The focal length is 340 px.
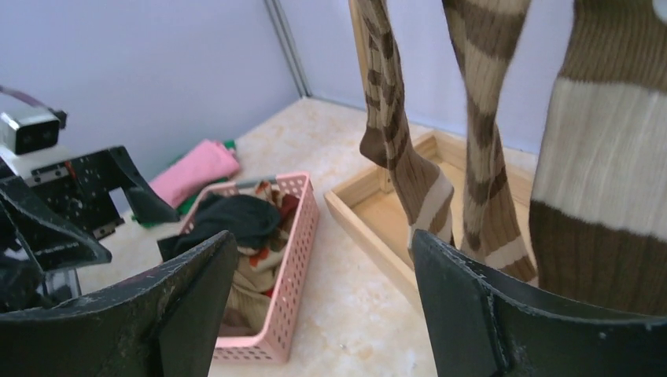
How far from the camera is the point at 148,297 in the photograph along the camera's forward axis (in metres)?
0.078

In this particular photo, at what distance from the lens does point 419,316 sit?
0.413 metres

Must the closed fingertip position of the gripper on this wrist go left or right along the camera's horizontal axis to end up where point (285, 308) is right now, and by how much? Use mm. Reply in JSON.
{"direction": "left", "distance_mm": 56}

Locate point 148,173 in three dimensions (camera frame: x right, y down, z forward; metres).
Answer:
(-0.476, -0.044, 0.868)

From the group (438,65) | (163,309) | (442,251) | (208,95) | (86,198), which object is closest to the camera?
(163,309)

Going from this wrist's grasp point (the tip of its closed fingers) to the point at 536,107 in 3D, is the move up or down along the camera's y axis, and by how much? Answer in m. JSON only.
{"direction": "up", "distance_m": 0.155}

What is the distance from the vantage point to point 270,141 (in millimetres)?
867

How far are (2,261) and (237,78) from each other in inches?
25.35

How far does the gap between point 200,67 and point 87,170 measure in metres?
0.557

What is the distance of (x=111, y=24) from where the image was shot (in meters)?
0.714

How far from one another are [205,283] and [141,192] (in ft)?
1.132

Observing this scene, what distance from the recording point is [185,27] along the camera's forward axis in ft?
2.637

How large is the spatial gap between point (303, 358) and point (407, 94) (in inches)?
22.61

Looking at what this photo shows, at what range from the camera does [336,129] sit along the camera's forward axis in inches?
32.41

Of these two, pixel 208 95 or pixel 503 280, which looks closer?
pixel 503 280

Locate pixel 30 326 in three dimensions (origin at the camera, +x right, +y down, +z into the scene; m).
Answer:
(-0.043, 0.019, 0.047)

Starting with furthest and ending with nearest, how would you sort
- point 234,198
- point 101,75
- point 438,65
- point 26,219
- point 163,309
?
1. point 101,75
2. point 438,65
3. point 234,198
4. point 26,219
5. point 163,309

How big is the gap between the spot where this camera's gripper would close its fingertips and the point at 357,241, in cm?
37.2

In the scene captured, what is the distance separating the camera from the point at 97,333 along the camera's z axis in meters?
0.060

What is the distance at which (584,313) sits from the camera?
0.064 meters

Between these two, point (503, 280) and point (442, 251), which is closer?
point (503, 280)

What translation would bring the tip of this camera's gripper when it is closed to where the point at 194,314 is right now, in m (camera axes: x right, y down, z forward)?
(-0.038, 0.017, -0.047)

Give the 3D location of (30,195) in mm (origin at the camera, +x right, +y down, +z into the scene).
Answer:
(-290, 5, 321)

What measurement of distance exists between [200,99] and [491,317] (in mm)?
933

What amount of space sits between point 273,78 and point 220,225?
627mm

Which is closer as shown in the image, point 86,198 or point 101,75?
point 86,198

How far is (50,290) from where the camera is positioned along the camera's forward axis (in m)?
0.635
